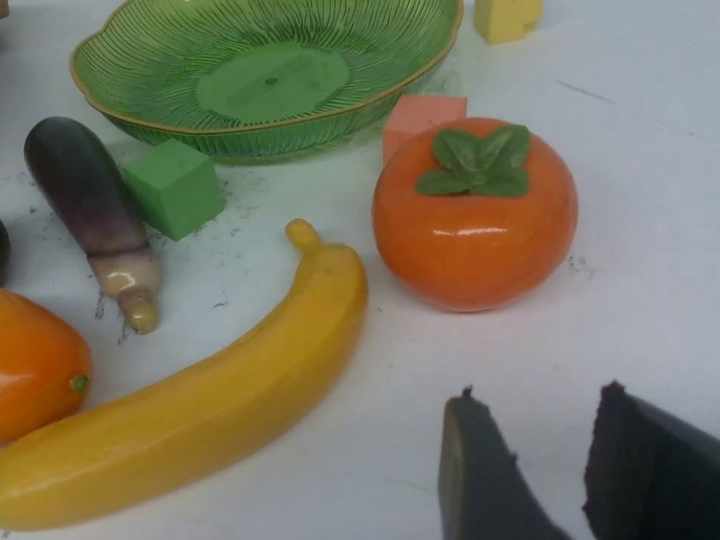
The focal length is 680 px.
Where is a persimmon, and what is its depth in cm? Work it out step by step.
Pixel: (475, 192)
Endpoints: (411, 289), (537, 136)
Size in pixels = sqrt((537 - 411)**2 + (289 - 136)**2) = 198 px
Actual size ~ 8.1 cm
Depth = focal length * actual size / size in pixels = 680 * 8.1 / 198 = 27.8 cm
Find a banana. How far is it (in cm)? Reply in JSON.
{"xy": [142, 445], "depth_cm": 22.4}
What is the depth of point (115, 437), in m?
0.225
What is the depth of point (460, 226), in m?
0.256
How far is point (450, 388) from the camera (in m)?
0.269
